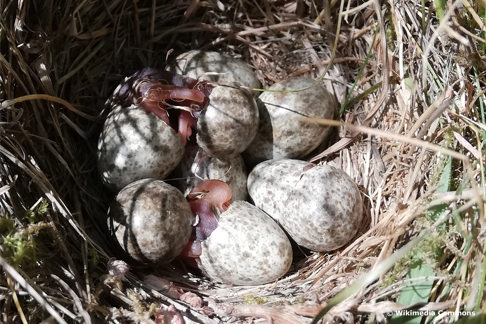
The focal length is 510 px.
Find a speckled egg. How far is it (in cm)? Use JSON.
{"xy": [309, 202], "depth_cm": 8.3}
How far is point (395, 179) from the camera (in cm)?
8.8
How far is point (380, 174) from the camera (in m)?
0.091
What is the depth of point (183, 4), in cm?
10.1
